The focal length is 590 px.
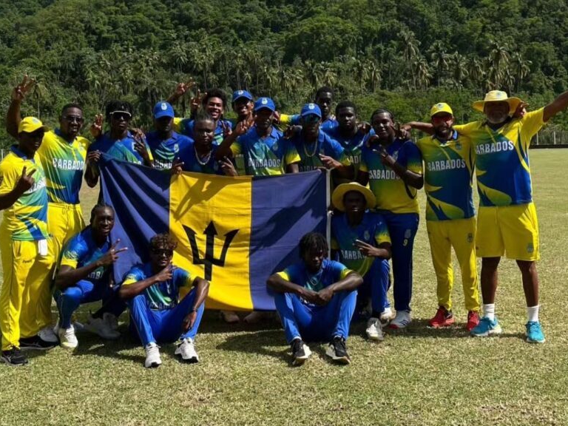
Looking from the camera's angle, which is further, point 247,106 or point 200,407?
point 247,106

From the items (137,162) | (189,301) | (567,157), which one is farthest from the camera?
(567,157)

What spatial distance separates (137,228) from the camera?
6.24 metres

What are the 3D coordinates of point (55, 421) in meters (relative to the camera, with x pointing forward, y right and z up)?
(4.07, -1.61, -1.46)

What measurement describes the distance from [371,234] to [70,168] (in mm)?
3203

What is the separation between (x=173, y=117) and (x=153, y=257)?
5.92 ft

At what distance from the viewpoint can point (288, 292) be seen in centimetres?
545

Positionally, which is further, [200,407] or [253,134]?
[253,134]

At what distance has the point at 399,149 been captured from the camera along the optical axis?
6.25 meters

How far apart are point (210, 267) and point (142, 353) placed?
4.25 ft

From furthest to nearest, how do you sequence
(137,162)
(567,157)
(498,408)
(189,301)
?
(567,157) > (137,162) > (189,301) > (498,408)

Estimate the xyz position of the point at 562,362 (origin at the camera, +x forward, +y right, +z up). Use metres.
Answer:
(5.04, 2.33, -1.25)

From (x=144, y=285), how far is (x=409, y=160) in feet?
9.70

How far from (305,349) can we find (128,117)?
310cm

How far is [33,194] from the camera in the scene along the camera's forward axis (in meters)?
5.36

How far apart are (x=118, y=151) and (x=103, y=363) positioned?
2.38 metres

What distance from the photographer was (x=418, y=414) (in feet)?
13.5

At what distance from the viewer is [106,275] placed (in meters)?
6.05

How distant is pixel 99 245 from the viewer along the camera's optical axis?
5.93 metres

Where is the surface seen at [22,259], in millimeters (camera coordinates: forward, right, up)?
(5310, -2407, -432)

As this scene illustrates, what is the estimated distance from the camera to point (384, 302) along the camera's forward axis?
6096 mm

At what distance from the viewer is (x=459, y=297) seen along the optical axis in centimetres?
751
